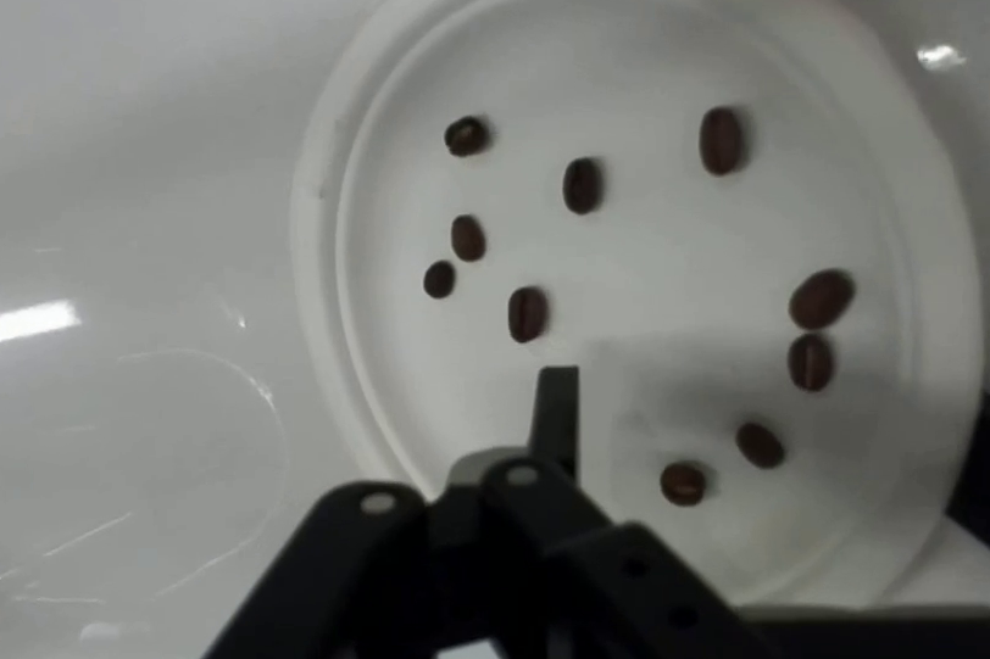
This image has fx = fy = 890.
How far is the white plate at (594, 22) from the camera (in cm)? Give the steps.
Real size ≈ 14.3 cm
Edge pixels: (312, 120), (980, 352)
Apparent size = √((980 - 312)² + (352 - 120)²) = 707 px
Distance = focal length × real size / apparent size = 890 × 14.3 / 707 = 18.0 cm
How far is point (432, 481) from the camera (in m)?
0.21
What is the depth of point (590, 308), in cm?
18.5
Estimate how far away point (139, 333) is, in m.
0.28
